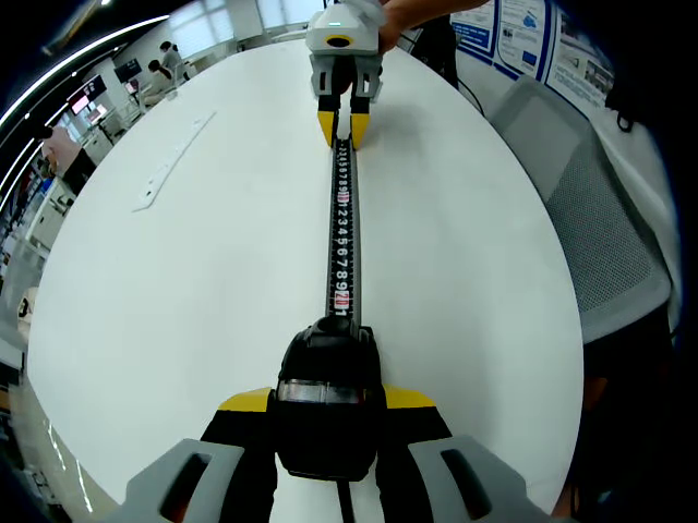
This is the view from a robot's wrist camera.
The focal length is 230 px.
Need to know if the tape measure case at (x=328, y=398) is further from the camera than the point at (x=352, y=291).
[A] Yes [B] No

B

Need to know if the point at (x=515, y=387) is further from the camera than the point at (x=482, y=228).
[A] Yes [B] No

B

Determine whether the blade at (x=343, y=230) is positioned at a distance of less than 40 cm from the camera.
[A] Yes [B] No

A

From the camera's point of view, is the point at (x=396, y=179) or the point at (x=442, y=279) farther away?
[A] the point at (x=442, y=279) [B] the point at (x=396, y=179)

B

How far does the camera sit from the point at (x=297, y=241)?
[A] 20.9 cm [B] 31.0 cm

A

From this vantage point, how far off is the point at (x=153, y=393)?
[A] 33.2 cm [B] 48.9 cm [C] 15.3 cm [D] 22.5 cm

C

